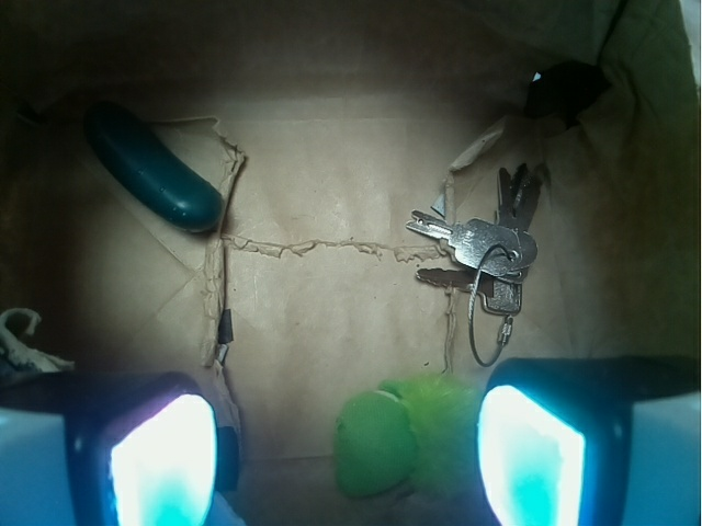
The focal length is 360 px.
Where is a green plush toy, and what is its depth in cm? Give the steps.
Pixel: (383, 439)
Endpoints: (405, 381), (407, 479)
Size in the image = sqrt((407 - 405)**2 + (479 - 381)**2) = 98 px
True size ~ 3.5 cm
Depth = focal length * true size / size in the image = 360 * 3.5 / 98 = 12.9 cm
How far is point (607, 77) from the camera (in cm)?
11.9
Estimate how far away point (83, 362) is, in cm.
14.8
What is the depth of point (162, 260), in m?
0.157
